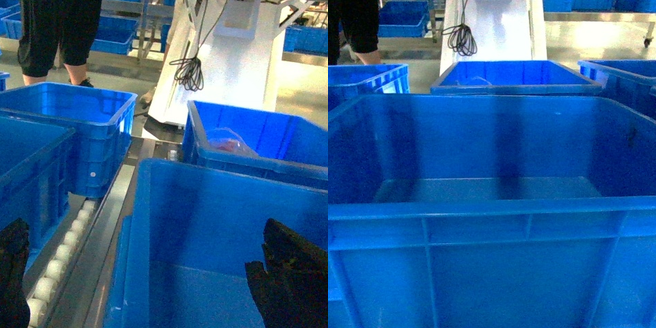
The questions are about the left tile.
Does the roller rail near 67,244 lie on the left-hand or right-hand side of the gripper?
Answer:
left
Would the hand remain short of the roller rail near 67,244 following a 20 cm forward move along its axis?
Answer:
yep
